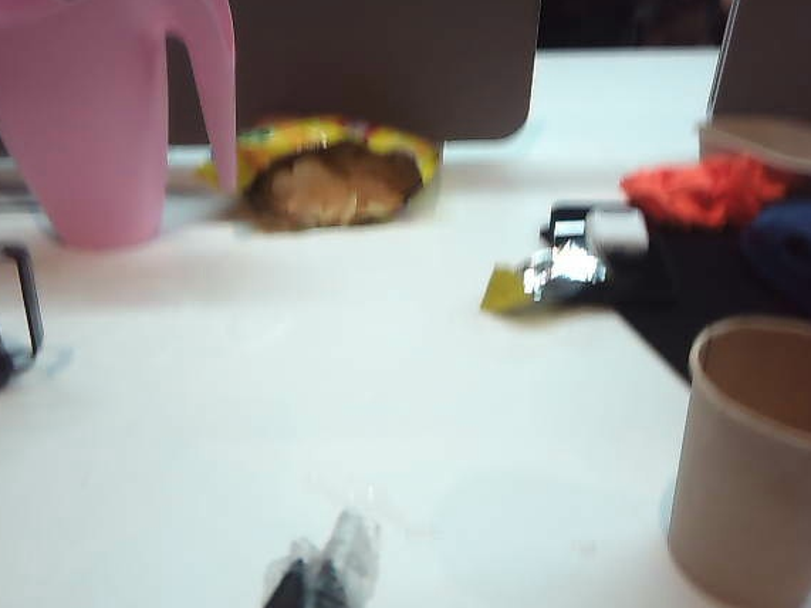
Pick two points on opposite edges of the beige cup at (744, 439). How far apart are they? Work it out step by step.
Real size ≈ 10.8 cm
Endpoints: (744, 317), (744, 605)
Apparent size = 605 − 317 = 288 px
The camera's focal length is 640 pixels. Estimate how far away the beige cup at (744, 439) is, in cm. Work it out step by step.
Depth = focal length × real size / apparent size = 640 × 10.8 / 288 = 24.0 cm
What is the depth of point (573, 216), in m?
0.554
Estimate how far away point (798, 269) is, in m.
0.432
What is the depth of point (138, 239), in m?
0.545
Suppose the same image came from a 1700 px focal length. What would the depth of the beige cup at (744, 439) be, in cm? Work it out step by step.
Depth = focal length × real size / apparent size = 1700 × 10.8 / 288 = 63.8 cm
